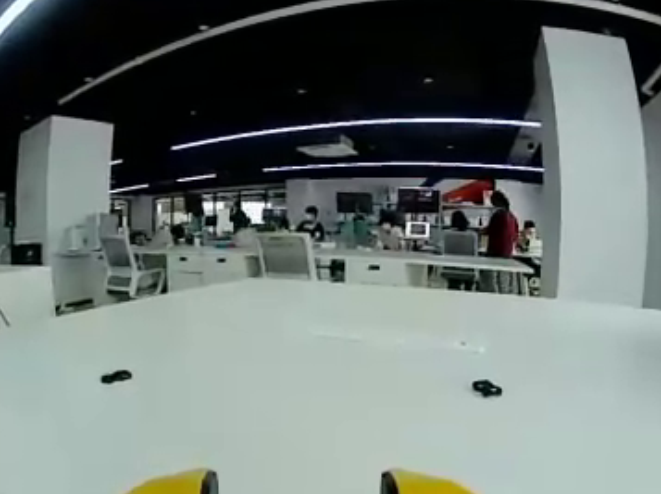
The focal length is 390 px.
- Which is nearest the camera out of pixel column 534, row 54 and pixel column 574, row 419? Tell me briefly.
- Pixel column 574, row 419 is closer.
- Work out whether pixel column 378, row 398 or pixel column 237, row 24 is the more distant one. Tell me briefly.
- Pixel column 237, row 24, I'd say.
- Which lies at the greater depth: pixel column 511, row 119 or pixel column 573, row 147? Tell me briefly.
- Pixel column 511, row 119 is deeper.
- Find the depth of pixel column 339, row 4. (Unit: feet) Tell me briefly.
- Around 8.6 ft.
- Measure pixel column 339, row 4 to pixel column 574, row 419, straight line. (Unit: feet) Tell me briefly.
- Roughly 10.2 ft in a straight line.
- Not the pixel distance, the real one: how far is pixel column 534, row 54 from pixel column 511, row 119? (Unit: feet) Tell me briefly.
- Around 4.2 ft.
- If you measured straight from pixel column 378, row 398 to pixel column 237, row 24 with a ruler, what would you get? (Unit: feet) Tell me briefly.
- Straight line: 11.0 ft.
